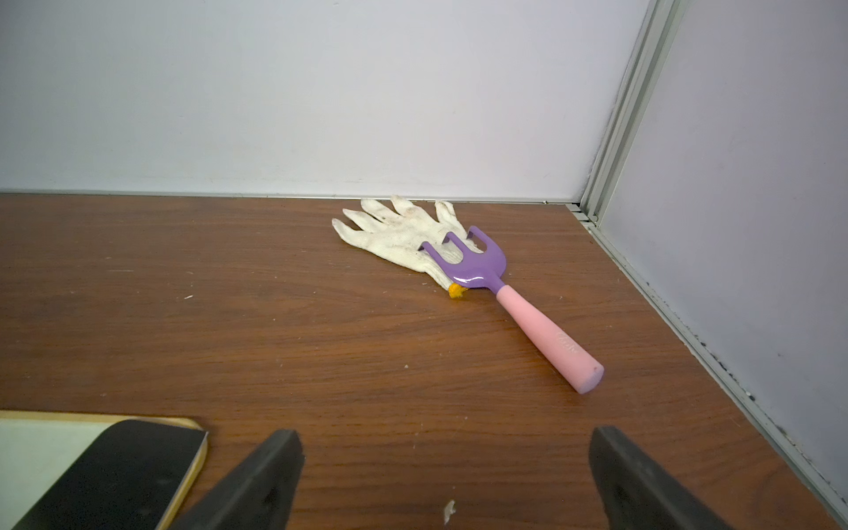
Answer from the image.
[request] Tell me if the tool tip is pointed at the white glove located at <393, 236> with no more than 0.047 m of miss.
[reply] no
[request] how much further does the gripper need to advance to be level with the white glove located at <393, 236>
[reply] 28.9 cm
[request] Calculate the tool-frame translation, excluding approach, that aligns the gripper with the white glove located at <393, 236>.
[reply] 5.3 cm to the left, 5.0 cm down
